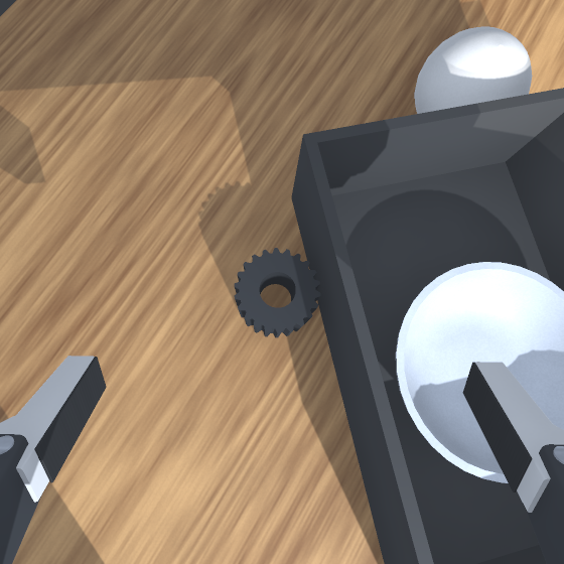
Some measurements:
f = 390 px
The surface at column 240, row 39 is further than the bowl at column 479, row 330 by how much in cm? A rough figure will do. Leave out the unit. Answer: 3
I need to know if the ball at column 473, row 71 is closer than 8 centimetres to the camera. Yes or no? Answer: No.
What depth does the camera see the bin at column 399, row 243 at in cm? A rough figure will do. Leave out the unit. Answer: 19
In this photo, does the surface at column 432, row 176 lie less than 35 centimetres from the point the shot was taken from? Yes or no? Answer: Yes.
